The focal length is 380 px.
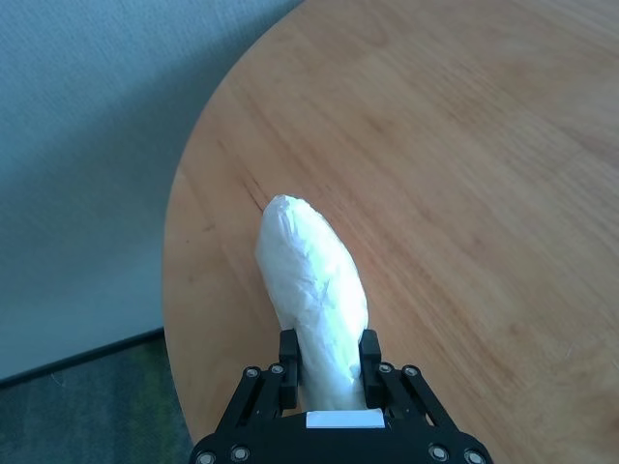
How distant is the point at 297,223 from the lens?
18.2cm

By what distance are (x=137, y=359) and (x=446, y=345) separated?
1032 mm

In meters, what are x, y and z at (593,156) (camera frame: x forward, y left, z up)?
(0.234, -0.180, 0.050)

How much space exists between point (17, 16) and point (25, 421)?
107.8 centimetres

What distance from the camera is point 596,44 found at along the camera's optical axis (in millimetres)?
276

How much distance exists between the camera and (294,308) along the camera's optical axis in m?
0.169

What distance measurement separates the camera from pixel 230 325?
0.221 meters

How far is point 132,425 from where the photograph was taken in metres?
0.956

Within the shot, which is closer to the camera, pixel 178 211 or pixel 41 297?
pixel 178 211

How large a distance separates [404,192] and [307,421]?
172mm

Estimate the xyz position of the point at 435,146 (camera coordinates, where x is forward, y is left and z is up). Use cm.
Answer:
(25.8, -8.9, 6.1)

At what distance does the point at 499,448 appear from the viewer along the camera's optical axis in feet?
0.564

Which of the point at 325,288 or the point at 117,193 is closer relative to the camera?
the point at 325,288

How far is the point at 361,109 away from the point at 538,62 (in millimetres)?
135

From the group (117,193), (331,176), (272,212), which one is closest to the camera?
(272,212)

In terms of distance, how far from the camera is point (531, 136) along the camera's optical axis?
248mm

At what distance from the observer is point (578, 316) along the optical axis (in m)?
0.192

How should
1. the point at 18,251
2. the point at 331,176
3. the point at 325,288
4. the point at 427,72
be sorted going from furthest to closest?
the point at 18,251 > the point at 427,72 > the point at 331,176 > the point at 325,288

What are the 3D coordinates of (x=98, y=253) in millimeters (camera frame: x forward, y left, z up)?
(647, 355, -30)

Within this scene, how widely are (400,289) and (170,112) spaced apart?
0.376 metres

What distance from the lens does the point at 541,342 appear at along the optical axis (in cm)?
19.0

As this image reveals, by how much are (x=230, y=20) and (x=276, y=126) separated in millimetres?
180

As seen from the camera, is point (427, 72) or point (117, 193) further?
point (117, 193)
